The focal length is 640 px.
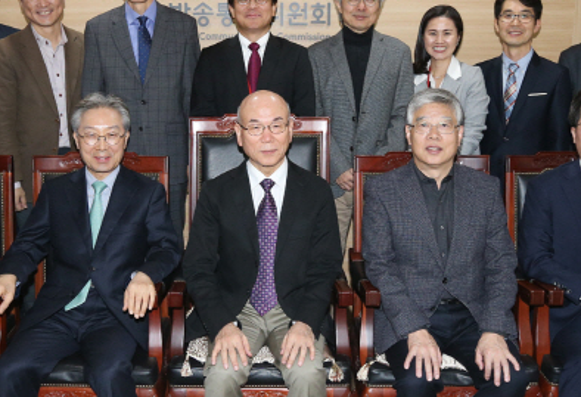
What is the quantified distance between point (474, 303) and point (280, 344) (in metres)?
0.80

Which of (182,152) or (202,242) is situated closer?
(202,242)

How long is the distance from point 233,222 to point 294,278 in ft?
1.11

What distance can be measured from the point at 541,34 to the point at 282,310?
9.93 feet

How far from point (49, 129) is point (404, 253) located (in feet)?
6.62

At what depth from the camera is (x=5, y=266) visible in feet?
8.36

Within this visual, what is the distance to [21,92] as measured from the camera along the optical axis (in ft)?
11.1

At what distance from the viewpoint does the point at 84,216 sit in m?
2.68

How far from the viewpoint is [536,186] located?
2797 mm

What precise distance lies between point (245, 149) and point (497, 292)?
1.17m

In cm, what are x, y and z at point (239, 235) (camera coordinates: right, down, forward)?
(-21, 15, 263)

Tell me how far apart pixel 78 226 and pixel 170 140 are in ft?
3.11

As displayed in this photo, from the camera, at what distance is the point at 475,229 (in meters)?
2.64

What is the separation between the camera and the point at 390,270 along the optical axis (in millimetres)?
2654

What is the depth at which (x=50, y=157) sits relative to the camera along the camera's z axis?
2987mm

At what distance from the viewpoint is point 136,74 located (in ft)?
11.1

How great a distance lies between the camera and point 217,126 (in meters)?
3.12

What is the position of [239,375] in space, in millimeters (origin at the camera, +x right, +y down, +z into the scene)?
(-192, 665, 2390)

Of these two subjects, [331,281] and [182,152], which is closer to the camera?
[331,281]

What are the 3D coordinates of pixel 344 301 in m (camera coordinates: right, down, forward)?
(0.21, 0.41, 2.53)

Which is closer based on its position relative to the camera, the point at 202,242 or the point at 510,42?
the point at 202,242
